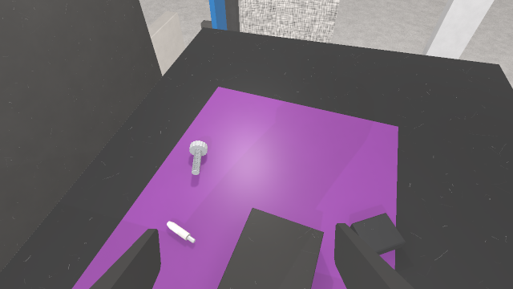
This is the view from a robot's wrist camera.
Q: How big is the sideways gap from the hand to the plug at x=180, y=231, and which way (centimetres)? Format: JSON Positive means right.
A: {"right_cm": -8.7}
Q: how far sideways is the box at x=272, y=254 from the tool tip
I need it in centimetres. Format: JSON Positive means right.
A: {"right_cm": 2.9}
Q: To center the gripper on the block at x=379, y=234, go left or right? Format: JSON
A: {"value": "right"}
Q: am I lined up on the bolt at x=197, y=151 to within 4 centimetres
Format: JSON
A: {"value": false}
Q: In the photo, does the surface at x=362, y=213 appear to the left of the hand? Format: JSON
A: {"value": false}
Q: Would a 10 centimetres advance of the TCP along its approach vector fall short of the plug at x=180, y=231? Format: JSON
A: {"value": true}
